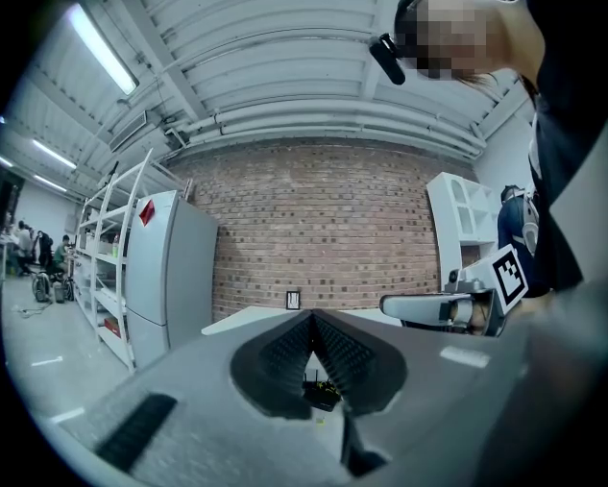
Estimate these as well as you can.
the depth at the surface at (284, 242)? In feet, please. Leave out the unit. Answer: 4.1
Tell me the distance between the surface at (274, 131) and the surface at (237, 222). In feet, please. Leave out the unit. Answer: 3.4
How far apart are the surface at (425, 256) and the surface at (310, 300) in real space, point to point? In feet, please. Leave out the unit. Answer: 3.8
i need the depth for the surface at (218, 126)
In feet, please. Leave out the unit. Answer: 4.1
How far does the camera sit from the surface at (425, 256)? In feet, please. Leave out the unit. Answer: 3.7
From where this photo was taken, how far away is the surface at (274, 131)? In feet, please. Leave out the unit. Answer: 4.3
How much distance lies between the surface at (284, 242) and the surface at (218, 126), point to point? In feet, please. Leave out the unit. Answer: 5.1
